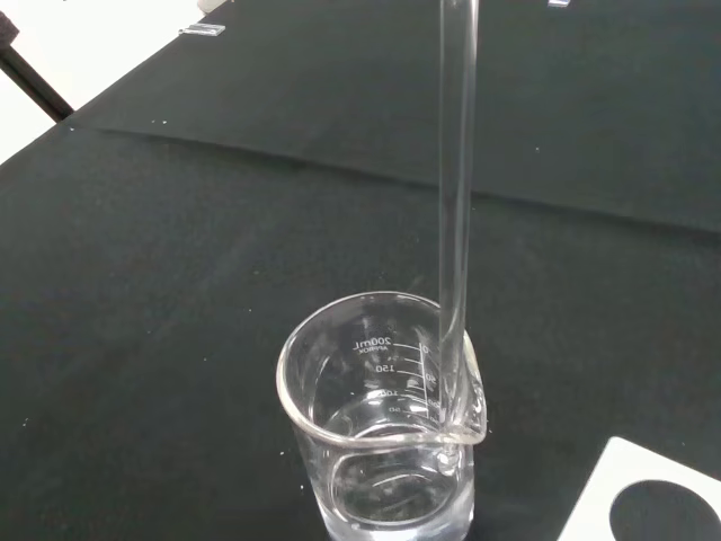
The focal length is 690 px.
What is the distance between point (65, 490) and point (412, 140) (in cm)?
32.1

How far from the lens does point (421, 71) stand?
0.579 meters

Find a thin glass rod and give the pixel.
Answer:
(455, 169)

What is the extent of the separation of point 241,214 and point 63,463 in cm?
19.4

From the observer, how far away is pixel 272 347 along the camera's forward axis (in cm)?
37.4

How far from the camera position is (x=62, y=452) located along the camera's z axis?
34.1 centimetres

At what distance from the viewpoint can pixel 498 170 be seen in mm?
466

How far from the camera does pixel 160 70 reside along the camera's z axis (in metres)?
0.637

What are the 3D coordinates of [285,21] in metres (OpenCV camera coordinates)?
(-0.077, -0.247, 0.685)

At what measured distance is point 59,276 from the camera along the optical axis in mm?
439

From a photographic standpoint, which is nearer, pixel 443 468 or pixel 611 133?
pixel 443 468

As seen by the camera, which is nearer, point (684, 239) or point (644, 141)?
point (684, 239)

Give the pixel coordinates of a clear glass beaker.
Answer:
[383, 428]

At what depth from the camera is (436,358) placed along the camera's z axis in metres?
0.261

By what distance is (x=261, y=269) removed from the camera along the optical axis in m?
0.421

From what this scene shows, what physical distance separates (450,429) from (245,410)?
0.500 feet

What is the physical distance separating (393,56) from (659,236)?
0.299 meters

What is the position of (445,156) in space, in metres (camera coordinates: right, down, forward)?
(0.057, -0.081, 0.483)
